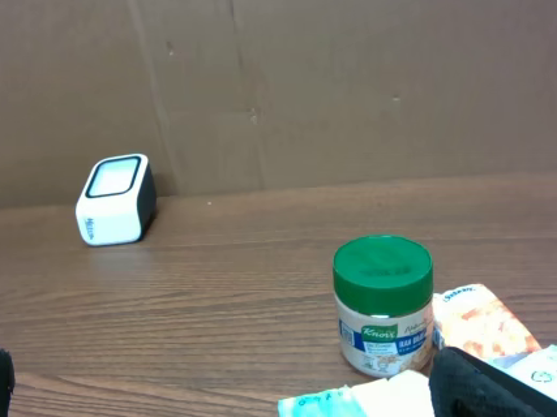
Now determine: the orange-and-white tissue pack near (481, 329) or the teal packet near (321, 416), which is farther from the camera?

Of the pair the orange-and-white tissue pack near (481, 329) and the teal packet near (321, 416), the one farther out is the orange-and-white tissue pack.

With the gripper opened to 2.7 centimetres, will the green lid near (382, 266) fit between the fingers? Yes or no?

No.

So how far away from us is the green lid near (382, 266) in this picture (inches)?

Relative to the camera, the green lid near (382, 266) sits at a depth of 11.1 inches.

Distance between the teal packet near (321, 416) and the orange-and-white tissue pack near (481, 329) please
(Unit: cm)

The real-world distance between the teal packet near (321, 416) and the orange-and-white tissue pack near (481, 329) is approximately 13.5 centimetres.

